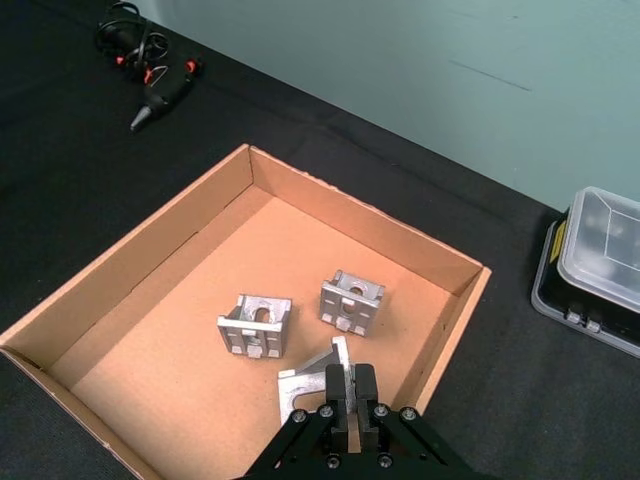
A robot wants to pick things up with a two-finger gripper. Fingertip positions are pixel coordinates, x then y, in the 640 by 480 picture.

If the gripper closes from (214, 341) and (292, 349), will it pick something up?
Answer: Yes

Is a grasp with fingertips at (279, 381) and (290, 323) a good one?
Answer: No

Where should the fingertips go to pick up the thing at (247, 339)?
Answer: [[209, 346], [297, 345]]

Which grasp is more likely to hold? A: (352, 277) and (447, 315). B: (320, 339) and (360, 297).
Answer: B

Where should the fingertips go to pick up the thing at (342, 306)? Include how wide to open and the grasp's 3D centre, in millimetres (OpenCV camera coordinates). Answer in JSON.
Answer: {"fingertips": [[309, 305], [380, 332]], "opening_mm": 48, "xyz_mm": [16, 49, 250]}

